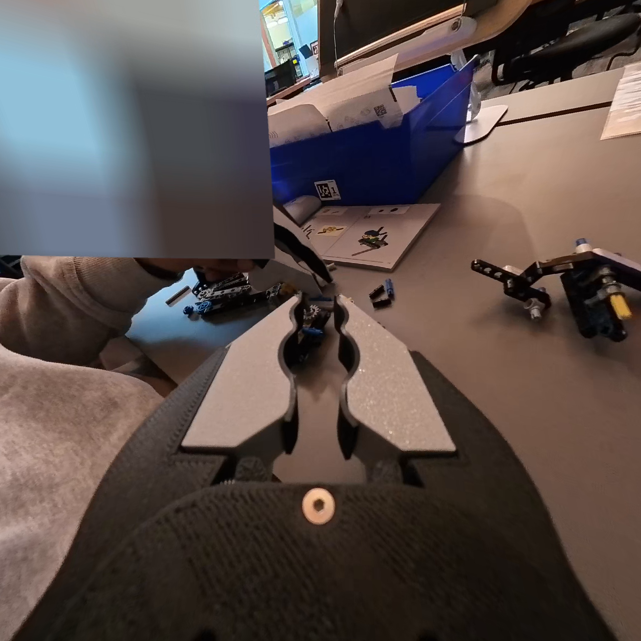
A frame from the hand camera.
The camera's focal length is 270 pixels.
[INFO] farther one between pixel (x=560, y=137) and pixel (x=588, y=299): pixel (x=560, y=137)
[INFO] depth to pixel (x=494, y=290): 21 centimetres
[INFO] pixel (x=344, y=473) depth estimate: 15 centimetres
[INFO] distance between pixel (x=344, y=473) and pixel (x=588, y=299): 18 centimetres
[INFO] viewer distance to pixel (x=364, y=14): 40 centimetres
